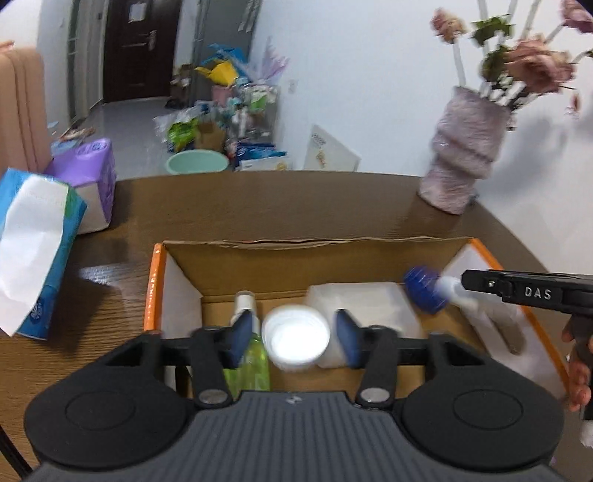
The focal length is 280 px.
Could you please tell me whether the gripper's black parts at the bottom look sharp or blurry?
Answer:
Somewhat blurry
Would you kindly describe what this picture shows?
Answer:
A black gripper reaches toward an open cardboard box holding several containers on a dark brown table, with a vase of flowers, a tissue pack and household clutter in the room around it.
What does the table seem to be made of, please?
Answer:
The table seems to be made of dark brown wood or a wood-look material.
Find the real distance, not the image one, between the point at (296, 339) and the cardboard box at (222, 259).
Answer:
roughly 91 mm
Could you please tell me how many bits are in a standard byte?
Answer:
A standard byte has eight bits.
